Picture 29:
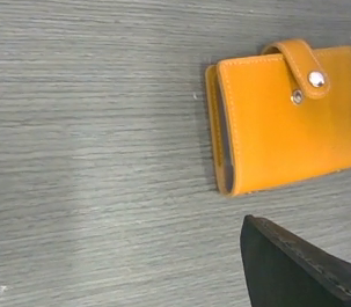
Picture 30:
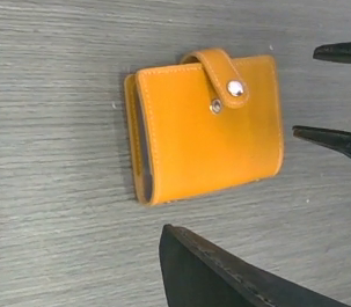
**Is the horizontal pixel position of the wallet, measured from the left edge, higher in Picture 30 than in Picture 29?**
no

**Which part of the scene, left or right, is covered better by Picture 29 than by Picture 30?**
left

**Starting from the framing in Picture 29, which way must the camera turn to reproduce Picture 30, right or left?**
right

